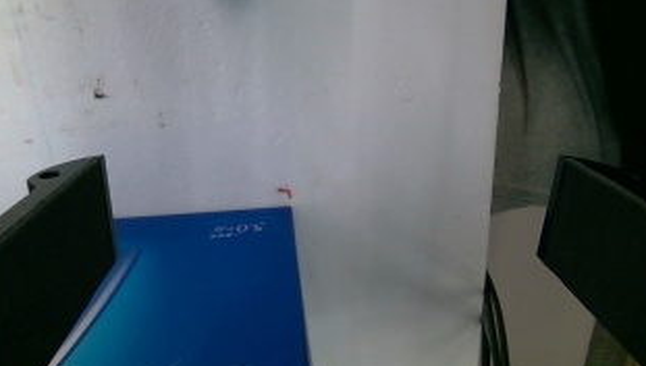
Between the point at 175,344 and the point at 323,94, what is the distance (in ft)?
0.558

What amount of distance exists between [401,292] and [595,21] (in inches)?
10.79

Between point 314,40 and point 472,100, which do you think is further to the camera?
point 472,100

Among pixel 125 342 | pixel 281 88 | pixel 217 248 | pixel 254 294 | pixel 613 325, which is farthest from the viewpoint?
pixel 281 88

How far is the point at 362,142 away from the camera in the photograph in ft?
0.992

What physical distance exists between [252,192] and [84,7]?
0.505 ft

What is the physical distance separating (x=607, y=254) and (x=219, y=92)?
9.25 inches

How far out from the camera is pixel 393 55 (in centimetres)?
28.3

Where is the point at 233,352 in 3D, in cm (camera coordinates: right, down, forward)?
(-3.7, 7.0, 18.6)

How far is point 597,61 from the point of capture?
39.2cm

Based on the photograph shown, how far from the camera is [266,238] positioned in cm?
27.2

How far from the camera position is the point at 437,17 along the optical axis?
0.278 meters

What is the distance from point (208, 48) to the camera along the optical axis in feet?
0.878

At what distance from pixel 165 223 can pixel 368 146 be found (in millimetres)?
144

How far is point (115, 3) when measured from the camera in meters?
0.251

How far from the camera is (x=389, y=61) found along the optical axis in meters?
0.285

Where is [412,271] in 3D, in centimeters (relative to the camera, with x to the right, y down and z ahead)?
(6.5, 6.5, 34.5)

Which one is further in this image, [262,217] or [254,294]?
[262,217]

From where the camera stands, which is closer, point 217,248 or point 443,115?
point 217,248

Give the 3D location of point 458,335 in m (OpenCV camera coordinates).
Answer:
(0.106, 0.121, 0.374)

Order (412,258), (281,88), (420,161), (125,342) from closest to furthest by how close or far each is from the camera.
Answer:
(125,342) → (281,88) → (420,161) → (412,258)

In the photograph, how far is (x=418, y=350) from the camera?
375 millimetres

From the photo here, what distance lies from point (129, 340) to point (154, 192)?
0.410 feet
